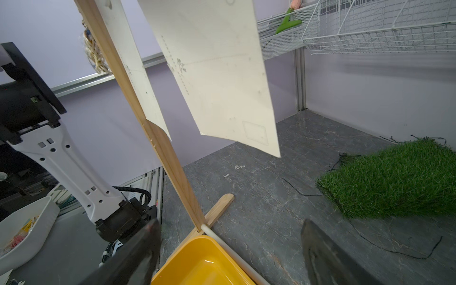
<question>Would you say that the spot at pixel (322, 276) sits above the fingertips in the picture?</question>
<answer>No.</answer>
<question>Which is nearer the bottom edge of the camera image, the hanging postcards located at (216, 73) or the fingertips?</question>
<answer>The fingertips.</answer>
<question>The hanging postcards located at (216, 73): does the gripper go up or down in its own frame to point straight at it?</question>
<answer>Up.</answer>
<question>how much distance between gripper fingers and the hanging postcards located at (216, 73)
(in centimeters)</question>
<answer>9.9 centimetres.</answer>
